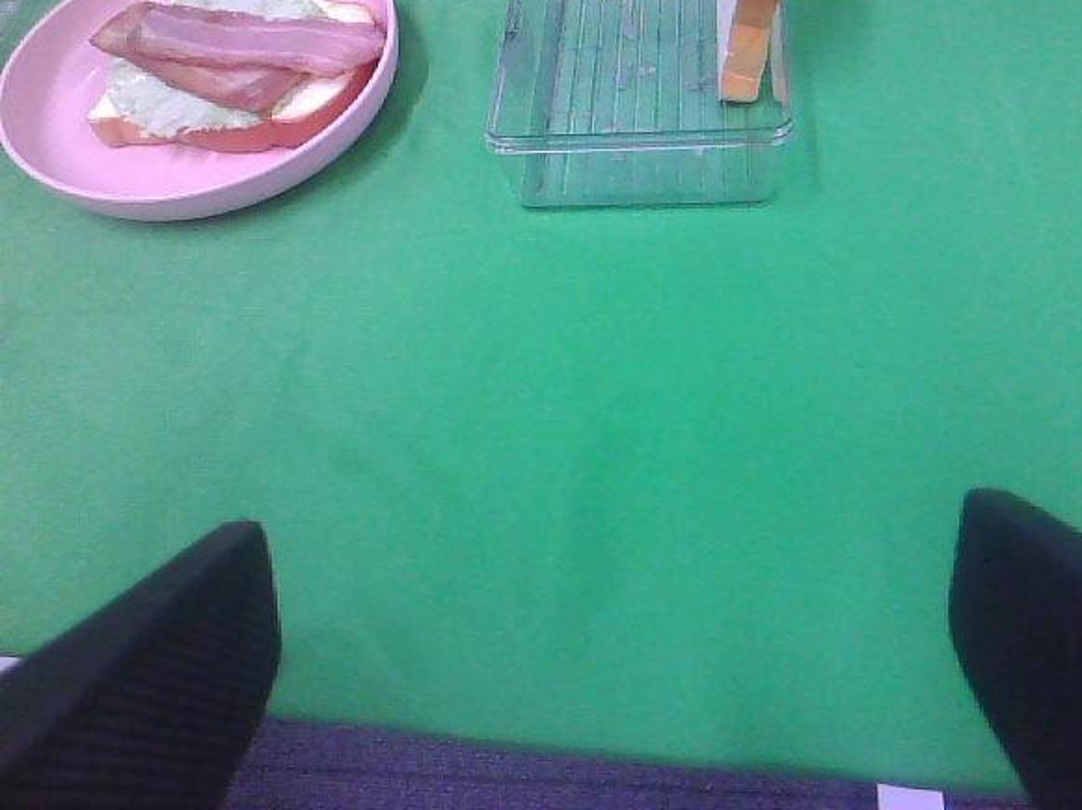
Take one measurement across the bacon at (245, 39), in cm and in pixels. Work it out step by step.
Real size ≈ 15.2 cm
Edges: (100, 30), (380, 48)
Apparent size = √((380 - 100)² + (48 - 30)²) = 281 px
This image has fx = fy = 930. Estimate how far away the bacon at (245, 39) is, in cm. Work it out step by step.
Distance = focal length · real size / apparent size = 930 · 15.2 / 281 = 50.3 cm
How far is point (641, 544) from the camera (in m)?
0.335
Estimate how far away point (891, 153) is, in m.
0.430
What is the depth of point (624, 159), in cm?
40.3
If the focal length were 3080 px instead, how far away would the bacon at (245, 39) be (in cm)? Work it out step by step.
Distance = focal length · real size / apparent size = 3080 · 15.2 / 281 = 166.6 cm
